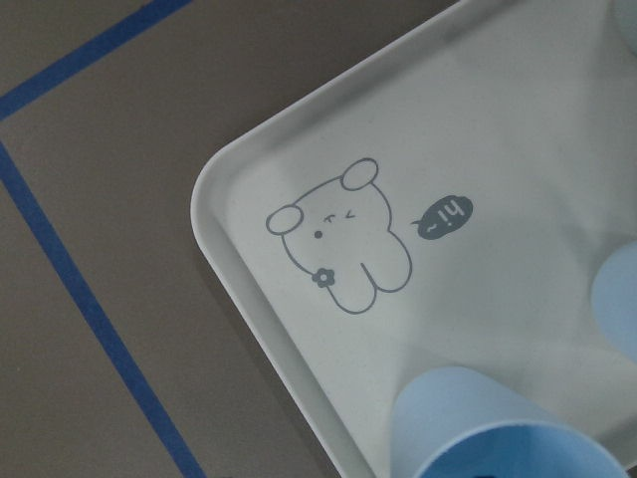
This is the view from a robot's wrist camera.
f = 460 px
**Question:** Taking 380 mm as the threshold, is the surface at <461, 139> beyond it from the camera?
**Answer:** no

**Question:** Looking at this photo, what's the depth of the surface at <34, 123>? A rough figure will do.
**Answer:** approximately 221 mm

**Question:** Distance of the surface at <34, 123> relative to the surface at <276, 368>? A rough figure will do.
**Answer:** approximately 164 mm

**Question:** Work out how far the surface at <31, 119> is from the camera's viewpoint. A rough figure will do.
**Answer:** approximately 221 mm

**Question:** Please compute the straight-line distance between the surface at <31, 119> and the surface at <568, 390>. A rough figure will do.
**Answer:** approximately 288 mm

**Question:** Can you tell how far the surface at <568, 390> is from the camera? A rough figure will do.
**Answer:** approximately 220 mm

